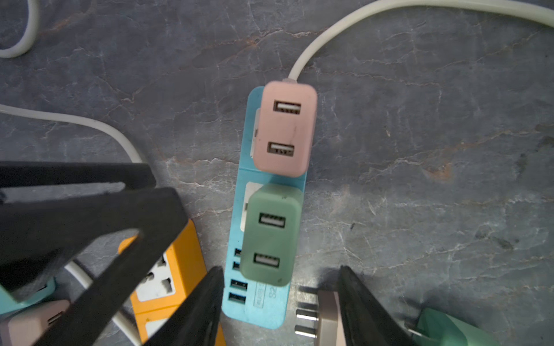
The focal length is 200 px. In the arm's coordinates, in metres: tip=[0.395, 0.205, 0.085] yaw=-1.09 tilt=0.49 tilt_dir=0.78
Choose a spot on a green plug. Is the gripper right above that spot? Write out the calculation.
Green plug: at (270, 236)
Where the gripper would land: (277, 277)
Offset right in the picture ≈ -0.003 m
Offset up in the picture ≈ 0.021 m
Picture right, in the arm's axes = (cos(yaw), sin(yaw)) = (cos(-1.09), sin(-1.09)) = (0.462, -0.887)
Picture up, in the arm's axes = (-sin(yaw), cos(yaw)) = (0.887, 0.462)
Move = offset right × picture right + offset up × picture up = -0.003 × (0.462, -0.887) + 0.021 × (0.887, 0.462) = (0.017, 0.012) m
New position = tip + move = (0.395, 0.205) + (0.017, 0.012) = (0.412, 0.217) m
Distance to move = √(0.017² + 0.012²) = 0.021 m
Lined up (within 0.02 m)? 0.021 ≥ 0.02, so no
